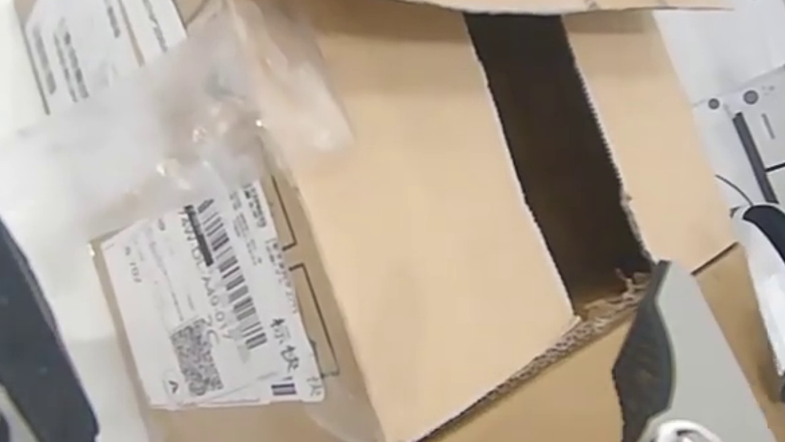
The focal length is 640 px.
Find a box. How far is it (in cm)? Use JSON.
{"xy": [439, 168], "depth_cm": 21.9}
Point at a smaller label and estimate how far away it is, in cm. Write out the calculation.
Location: (200, 281)
Edges: (178, 211), (239, 405)
Span in pixels = sqrt((239 - 178)^2 + (405 - 211)^2) = 203 px
Physical span: about 6.9 cm
Distance from the camera = focal length * physical span / span in pixels = 640 * 6.9 / 203 = 21.8 cm
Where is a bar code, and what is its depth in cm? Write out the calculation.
Location: (247, 325)
Edges: (201, 201), (255, 349)
Span in pixels = sqrt((255 - 201)^2 + (349 - 201)^2) = 158 px
Physical span: about 5.0 cm
Distance from the camera = focal length * physical span / span in pixels = 640 * 5.0 / 158 = 20.3 cm
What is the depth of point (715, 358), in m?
0.100
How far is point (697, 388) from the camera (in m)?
0.095
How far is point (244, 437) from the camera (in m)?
0.225
